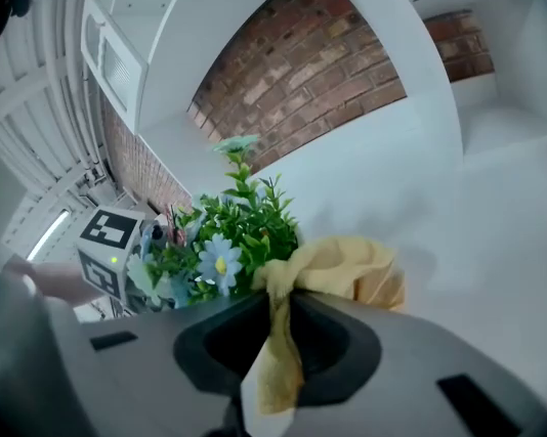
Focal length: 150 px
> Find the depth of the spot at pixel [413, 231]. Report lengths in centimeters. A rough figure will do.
15 centimeters
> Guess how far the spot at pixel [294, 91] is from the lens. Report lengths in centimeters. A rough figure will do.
42 centimeters
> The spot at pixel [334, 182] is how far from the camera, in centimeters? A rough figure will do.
31 centimeters
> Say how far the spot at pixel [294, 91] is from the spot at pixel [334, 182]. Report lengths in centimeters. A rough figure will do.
36 centimeters
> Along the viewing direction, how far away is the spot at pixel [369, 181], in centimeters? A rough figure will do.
24 centimeters
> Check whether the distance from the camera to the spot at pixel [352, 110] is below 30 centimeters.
no
